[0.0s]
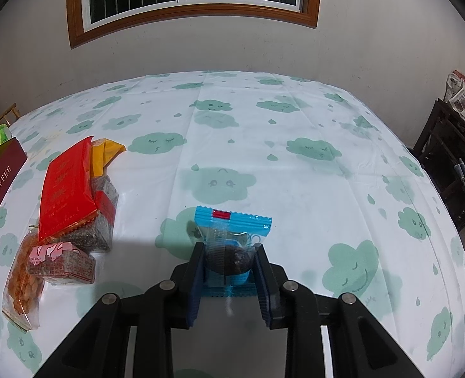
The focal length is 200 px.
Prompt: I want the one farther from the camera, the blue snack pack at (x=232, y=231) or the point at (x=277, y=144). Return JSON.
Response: {"result": "point at (x=277, y=144)"}

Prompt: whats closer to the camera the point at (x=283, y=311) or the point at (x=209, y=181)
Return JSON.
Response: {"result": "point at (x=283, y=311)"}

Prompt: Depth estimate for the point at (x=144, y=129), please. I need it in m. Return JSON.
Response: {"result_m": 0.235}

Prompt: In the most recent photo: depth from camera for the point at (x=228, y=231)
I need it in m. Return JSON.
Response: {"result_m": 0.107}

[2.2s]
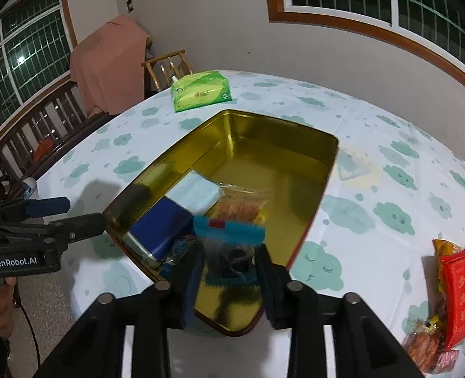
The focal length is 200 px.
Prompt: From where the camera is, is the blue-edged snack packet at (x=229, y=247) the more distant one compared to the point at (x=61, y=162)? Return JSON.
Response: {"result": false}

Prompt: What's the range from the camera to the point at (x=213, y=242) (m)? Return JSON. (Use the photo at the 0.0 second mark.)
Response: {"result_m": 0.104}

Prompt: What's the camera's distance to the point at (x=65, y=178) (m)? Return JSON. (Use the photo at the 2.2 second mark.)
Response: {"result_m": 0.319}

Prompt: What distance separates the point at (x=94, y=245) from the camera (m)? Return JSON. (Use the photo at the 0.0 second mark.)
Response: {"result_m": 0.110}

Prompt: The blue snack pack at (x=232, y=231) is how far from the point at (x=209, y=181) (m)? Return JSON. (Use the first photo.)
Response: {"result_m": 0.076}

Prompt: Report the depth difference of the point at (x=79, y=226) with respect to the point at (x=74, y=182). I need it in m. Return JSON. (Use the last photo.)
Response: {"result_m": -0.196}

